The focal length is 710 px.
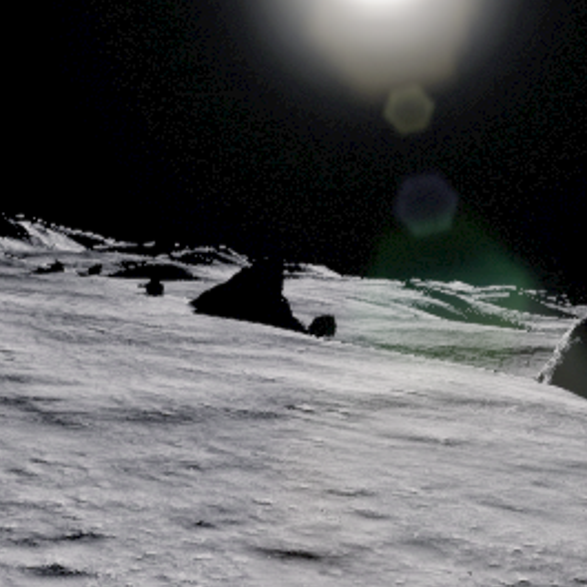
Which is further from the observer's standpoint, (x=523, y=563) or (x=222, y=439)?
(x=222, y=439)

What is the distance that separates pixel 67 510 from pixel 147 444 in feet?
13.0

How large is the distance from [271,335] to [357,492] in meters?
28.7

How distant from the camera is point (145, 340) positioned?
1286 inches

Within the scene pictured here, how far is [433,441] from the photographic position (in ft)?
52.4

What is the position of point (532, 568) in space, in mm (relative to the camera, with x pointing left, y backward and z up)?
(-2894, -8760, -3162)

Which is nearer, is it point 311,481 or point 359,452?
point 311,481

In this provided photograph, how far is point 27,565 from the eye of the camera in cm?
828

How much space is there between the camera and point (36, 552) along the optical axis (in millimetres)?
8654

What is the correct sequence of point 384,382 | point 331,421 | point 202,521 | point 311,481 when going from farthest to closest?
point 384,382
point 331,421
point 311,481
point 202,521

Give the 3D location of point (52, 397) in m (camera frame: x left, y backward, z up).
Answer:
(5.24, -18.19, -2.14)

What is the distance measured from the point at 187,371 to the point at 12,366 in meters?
4.90

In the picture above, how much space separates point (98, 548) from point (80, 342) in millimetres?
21848

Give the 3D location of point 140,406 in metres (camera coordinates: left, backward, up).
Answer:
(3.23, -17.77, -2.36)

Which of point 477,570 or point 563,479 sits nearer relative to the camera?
point 477,570

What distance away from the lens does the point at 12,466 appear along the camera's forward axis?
12.2 meters

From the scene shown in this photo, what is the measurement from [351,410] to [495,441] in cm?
411

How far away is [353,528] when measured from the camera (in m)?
9.94

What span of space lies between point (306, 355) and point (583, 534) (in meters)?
22.0

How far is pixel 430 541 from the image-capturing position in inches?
376

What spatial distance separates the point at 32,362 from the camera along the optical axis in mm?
23706

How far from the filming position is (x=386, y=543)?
9411mm

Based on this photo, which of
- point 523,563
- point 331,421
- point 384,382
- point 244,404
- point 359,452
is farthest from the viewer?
point 384,382
